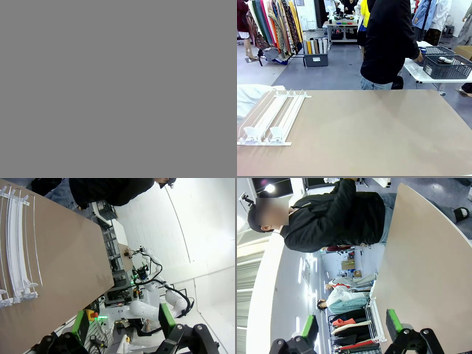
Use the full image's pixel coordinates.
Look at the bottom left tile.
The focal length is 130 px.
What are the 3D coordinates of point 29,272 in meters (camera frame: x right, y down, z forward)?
(-0.306, 0.016, 0.392)

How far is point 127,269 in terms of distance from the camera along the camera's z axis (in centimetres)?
267.6

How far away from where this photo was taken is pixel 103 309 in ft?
3.531

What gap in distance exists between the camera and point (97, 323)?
1.014 m

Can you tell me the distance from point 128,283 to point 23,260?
2296 millimetres

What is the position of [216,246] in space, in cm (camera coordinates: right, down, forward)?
(280.3, -62.9, 301.8)

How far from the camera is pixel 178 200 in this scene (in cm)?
318.7

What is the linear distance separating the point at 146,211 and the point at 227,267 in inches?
115.97

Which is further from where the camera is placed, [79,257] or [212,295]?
[212,295]

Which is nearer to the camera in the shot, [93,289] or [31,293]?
[31,293]

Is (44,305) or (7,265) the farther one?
(44,305)

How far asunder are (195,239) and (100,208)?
2.977 meters

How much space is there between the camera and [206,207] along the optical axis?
2.961 metres

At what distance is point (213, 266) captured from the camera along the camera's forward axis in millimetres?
3119

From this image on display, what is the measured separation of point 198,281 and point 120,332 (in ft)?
8.553

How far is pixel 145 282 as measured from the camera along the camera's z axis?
46.33 inches

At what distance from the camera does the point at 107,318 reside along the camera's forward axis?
101.4 cm

